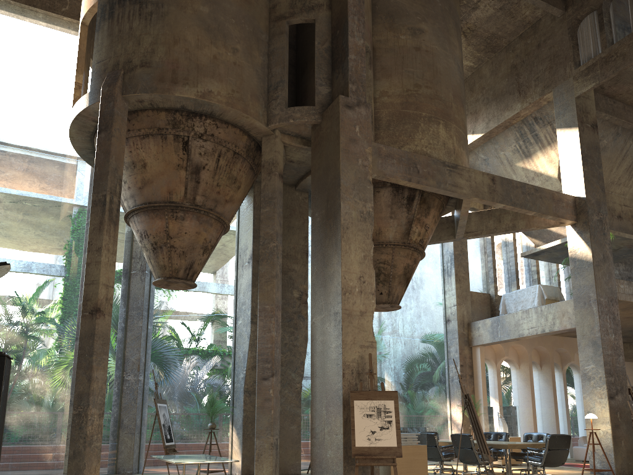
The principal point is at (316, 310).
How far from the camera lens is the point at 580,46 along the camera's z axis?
1348 cm

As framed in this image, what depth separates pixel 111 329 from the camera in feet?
136

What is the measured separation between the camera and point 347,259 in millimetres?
8588

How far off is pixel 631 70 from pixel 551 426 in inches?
399

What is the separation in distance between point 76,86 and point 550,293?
12.5 meters

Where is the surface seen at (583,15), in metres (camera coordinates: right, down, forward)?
(6.53, -7.24, 13.31)

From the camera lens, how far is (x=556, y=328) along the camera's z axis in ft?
44.2

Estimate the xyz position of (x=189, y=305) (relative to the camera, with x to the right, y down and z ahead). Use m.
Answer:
(-6.16, -0.25, 26.35)

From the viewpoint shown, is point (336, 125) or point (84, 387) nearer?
point (84, 387)

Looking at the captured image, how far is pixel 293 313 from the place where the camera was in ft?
39.1

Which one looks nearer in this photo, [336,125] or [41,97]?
[336,125]

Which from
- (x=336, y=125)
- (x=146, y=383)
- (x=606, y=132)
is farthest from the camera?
(x=146, y=383)

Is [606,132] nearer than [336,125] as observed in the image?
No

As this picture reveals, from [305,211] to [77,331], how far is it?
5522 millimetres

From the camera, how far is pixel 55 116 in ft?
83.2

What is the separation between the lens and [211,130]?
9.58m

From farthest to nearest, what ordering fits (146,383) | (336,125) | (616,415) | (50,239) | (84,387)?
1. (50,239)
2. (146,383)
3. (616,415)
4. (336,125)
5. (84,387)

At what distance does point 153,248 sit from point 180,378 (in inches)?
1318

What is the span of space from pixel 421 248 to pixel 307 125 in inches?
152

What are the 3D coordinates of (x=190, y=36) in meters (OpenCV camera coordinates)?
(-2.12, -4.62, 9.17)

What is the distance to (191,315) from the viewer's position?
2091 inches

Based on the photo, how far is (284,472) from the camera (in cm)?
1150

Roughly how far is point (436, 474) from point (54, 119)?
23.6 m
